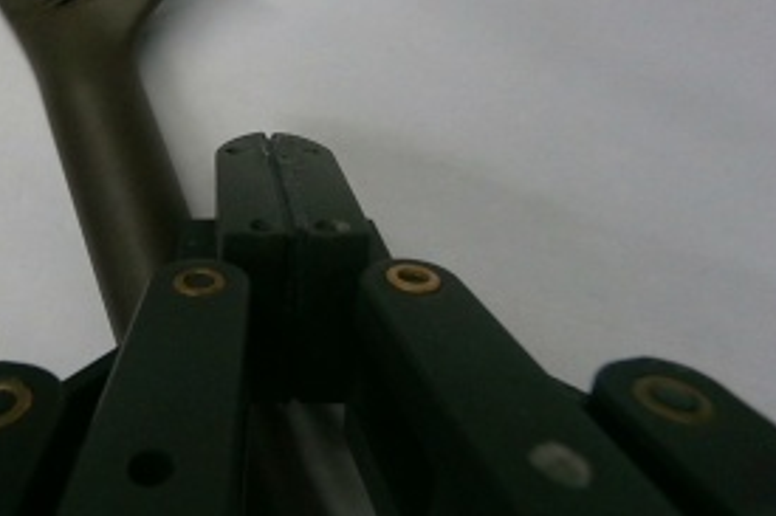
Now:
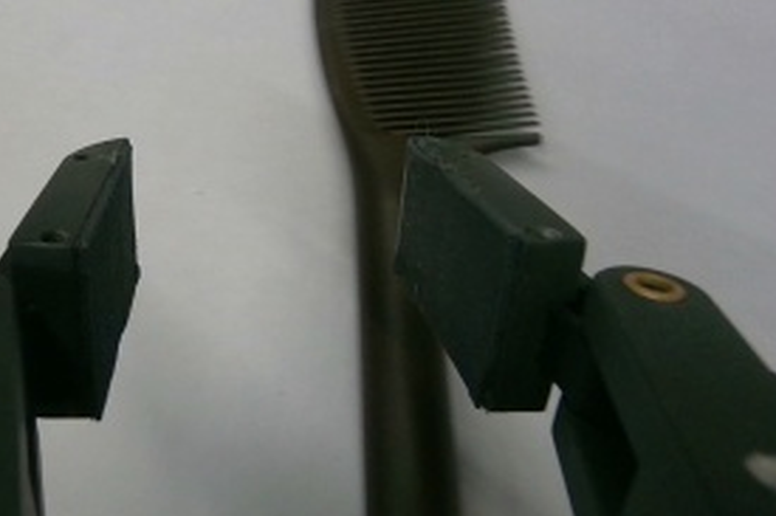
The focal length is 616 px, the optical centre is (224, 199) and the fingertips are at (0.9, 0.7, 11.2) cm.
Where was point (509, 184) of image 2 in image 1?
[88, 22]
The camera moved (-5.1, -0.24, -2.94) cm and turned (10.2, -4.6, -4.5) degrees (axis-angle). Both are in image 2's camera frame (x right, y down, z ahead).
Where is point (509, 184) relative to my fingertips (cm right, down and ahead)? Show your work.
In image 1: (88, 22)
Lens distortion: small
With the camera's turn undone = (88, 22) rotated by (-10.2, 4.6, 4.5) degrees = (152, 130)
Disparity in x = 152 - 509 = -357 px
Pixels from centre = 152 - 224 = -72 px
Depth = (focal length * move right - pixels from centre * move ahead) / disparity = (616 * (-5.1) - (-72) * (-2.94)) / (-357) = (-3141.6 - 211.68) / (-357) = -3353.28 / (-357) = 9.4 cm
Right of the camera = (x - centre x) * depth / focal length = (509 - 224) * 9.4 / 616 = 4.3 cm
Down from the camera = (y - centre y) * depth / focal length = (184 - 199) * 9.4 / 616 = -0.2 cm
Offset = (right, down, depth) - fingertips = (4.3, -0.2, 9.4) - (0.9, 0.7, 11.2) = (3.4, -0.9, -1.8) cm
Between the fingers? maybe
